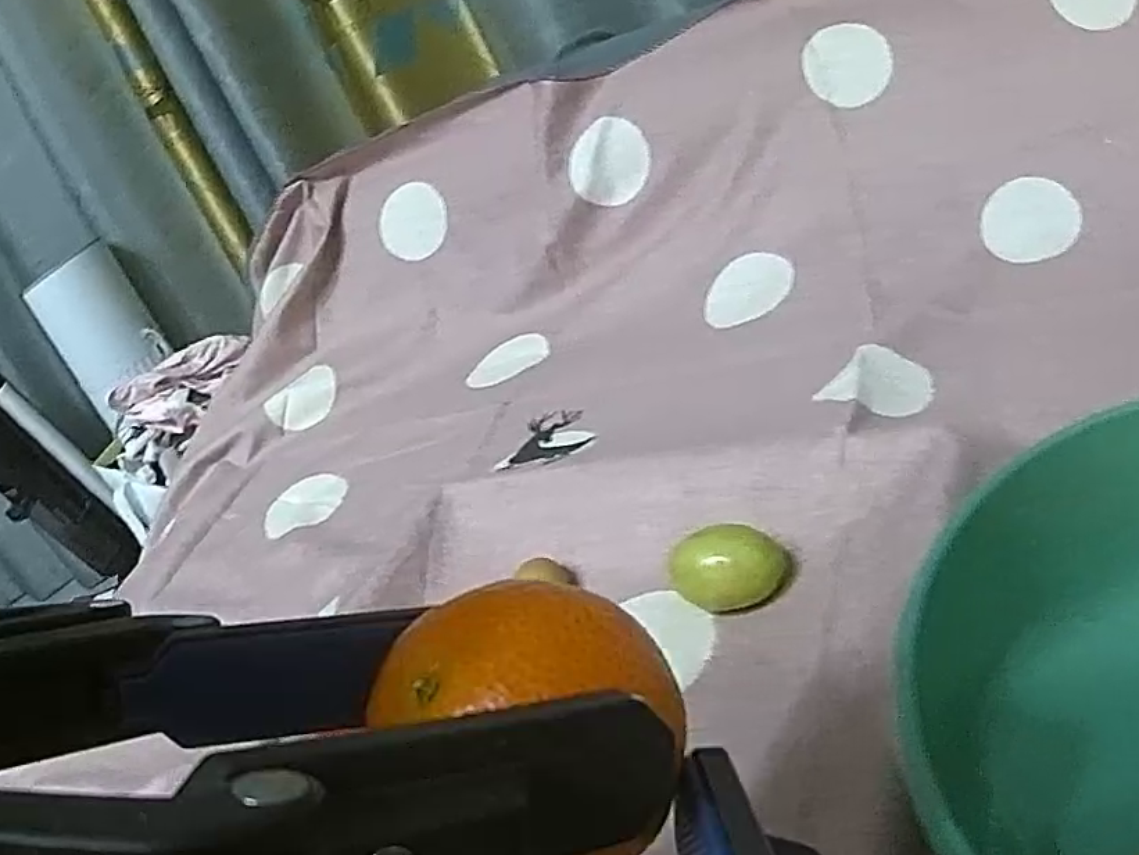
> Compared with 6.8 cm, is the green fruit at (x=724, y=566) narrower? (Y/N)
Y
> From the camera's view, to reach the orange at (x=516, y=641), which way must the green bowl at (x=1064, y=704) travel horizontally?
left
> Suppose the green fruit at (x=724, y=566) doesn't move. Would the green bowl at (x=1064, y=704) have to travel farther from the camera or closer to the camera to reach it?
farther
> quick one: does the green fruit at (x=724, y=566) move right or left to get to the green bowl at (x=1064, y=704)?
right
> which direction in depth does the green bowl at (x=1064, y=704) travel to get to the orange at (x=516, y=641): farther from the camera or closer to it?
closer
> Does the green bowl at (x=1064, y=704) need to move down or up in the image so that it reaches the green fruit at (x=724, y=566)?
up
